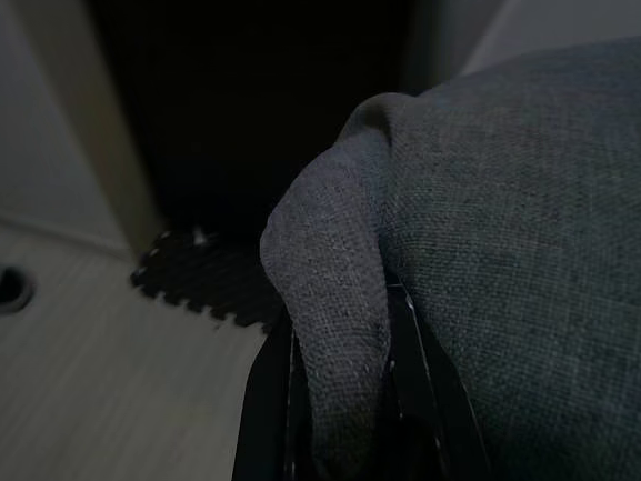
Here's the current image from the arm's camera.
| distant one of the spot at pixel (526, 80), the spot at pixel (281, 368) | spot at pixel (526, 80) |
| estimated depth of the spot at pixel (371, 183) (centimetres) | 9.7 |
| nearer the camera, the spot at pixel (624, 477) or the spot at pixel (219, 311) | spot at pixel (624, 477) |
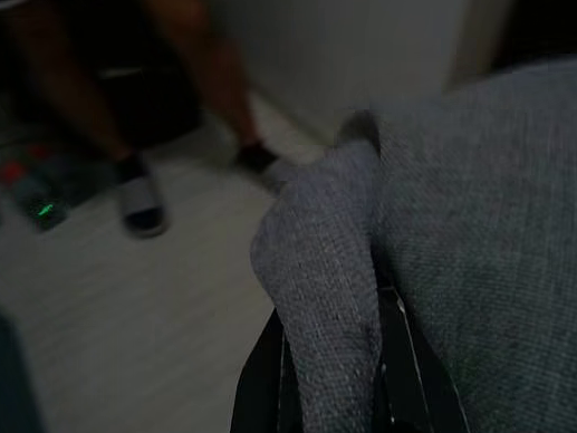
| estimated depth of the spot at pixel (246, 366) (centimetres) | 7.3 |
